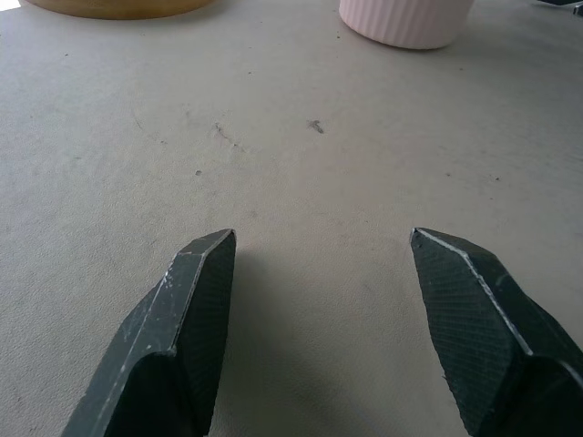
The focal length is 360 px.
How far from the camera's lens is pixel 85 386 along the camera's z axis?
0.269ft

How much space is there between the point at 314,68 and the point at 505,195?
0.110 meters

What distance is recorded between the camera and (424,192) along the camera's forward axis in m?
0.134

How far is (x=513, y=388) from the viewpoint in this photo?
0.060 meters

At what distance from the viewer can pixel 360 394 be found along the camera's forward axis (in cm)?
8.6

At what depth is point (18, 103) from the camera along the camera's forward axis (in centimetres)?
14.4

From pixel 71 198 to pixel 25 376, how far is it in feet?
0.183

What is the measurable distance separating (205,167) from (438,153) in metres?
0.096

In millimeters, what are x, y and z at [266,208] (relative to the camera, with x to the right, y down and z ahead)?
(-8, -4, 122)

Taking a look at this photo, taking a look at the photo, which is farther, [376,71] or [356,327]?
[376,71]

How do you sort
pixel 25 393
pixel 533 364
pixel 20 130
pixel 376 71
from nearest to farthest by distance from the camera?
pixel 533 364
pixel 25 393
pixel 20 130
pixel 376 71

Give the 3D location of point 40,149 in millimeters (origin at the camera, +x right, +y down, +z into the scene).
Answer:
(-91, -26, 129)

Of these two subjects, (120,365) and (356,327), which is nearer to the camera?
(120,365)

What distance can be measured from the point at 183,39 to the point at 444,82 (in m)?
0.143

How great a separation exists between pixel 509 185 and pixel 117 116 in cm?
16.0

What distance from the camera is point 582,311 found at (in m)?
0.106

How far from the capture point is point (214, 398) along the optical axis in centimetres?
7.6

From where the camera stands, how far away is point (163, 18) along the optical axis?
207mm

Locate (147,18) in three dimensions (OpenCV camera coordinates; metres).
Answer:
(-0.083, -0.116, 0.205)

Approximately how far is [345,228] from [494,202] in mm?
61

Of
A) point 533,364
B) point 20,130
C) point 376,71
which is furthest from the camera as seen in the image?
point 376,71

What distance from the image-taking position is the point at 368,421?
0.082 m

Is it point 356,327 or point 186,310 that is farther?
point 356,327
